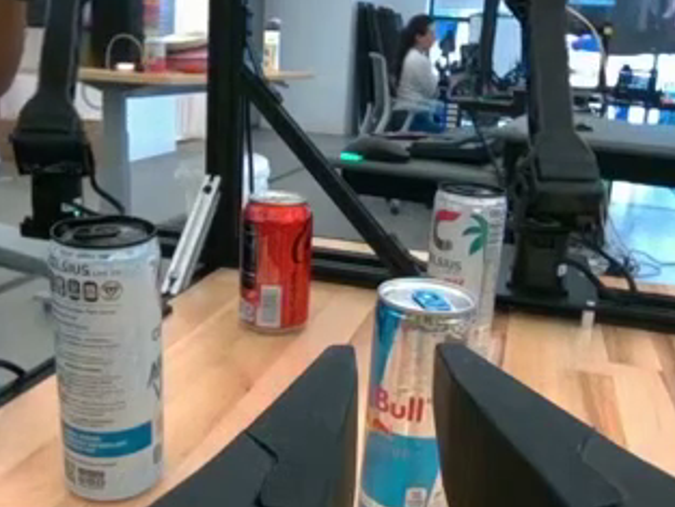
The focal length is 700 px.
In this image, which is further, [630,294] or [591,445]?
[630,294]

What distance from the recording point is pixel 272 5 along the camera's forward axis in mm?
4917

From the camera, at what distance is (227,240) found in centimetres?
78.8

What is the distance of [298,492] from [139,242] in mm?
310

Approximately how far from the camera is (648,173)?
3.733 ft

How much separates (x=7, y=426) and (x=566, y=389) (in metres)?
0.422

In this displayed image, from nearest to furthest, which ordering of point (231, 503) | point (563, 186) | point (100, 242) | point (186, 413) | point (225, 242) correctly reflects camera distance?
point (231, 503), point (100, 242), point (186, 413), point (563, 186), point (225, 242)

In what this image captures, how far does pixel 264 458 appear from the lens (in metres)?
0.068

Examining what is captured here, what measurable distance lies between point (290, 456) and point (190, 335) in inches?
22.14

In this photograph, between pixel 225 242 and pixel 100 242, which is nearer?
pixel 100 242

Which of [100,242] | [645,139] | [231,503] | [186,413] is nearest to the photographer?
[231,503]

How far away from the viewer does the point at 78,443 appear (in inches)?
14.74

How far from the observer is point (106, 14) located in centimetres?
211.2

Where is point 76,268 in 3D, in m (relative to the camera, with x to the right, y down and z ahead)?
(-0.128, 0.007, 0.341)

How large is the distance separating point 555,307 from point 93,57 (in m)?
1.857

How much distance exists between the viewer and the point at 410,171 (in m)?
1.161

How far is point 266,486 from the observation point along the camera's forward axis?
63 mm

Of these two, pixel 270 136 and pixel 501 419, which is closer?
pixel 501 419

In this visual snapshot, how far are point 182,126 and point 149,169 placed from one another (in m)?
0.338

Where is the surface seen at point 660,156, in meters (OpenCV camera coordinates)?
(0.522, -0.157, 1.122)

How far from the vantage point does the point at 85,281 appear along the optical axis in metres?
0.343

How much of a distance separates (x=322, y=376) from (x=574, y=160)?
2.201 ft

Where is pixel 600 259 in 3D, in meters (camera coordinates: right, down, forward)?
(0.284, 0.007, 0.754)
